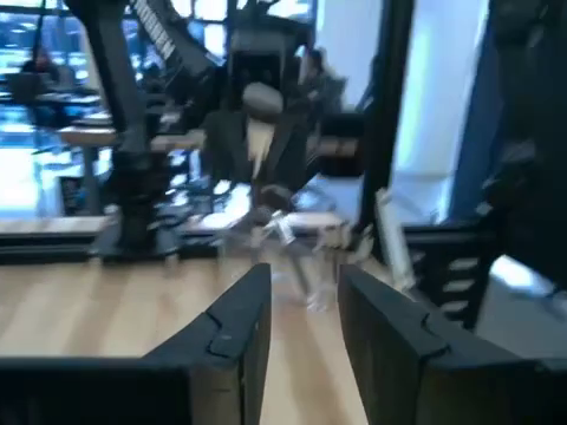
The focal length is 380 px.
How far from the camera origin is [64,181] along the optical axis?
7.787 feet

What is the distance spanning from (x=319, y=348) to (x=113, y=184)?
34.8 centimetres

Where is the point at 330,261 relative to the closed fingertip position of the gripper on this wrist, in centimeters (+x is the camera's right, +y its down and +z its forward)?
(5.0, 4.0, 36.3)

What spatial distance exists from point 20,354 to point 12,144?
13.946ft

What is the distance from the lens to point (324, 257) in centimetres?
47.4

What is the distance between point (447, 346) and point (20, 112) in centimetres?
457.5

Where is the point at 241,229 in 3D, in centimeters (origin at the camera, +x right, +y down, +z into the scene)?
(-5.5, 2.2, 49.7)

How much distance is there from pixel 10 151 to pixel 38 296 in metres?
4.151

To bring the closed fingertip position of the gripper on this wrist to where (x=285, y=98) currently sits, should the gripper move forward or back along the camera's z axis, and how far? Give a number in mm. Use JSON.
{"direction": "forward", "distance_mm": 212}

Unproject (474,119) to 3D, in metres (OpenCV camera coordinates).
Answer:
(1.261, -0.613, 2.563)

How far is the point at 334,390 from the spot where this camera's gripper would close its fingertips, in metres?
0.280

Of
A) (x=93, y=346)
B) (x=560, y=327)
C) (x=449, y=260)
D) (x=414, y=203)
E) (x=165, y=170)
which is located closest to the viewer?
(x=93, y=346)

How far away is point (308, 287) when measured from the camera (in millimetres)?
484

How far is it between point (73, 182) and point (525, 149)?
244.3 cm

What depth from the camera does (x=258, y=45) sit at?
316mm

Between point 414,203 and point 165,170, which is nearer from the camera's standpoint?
point 165,170

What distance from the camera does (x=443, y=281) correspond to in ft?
2.171

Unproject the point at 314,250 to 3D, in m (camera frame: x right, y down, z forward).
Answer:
(0.038, 0.048, 0.476)

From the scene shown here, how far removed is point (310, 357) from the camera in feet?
1.276

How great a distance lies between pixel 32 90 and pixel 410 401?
4523 millimetres

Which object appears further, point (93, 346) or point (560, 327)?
point (560, 327)

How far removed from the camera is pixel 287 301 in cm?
48.6

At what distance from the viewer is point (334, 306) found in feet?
1.565

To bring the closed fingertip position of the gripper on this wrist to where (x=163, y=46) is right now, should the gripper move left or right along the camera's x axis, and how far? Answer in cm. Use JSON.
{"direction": "left", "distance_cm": 12.4}

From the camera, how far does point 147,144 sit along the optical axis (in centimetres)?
50.5

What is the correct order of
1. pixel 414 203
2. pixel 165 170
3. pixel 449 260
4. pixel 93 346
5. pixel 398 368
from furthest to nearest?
pixel 414 203, pixel 449 260, pixel 165 170, pixel 93 346, pixel 398 368

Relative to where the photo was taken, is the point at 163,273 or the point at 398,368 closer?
the point at 398,368
